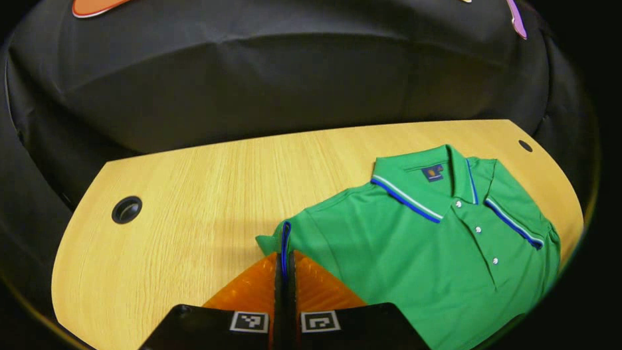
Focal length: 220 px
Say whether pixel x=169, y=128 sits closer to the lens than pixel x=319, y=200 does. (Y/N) N
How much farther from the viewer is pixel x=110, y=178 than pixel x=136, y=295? approximately 0.125 m
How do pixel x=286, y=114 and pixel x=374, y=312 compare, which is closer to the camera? pixel x=374, y=312
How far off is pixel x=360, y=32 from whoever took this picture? approximately 0.241 m
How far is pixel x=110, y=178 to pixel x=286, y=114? approximately 0.339 m
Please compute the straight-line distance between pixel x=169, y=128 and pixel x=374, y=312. approximately 0.365 m
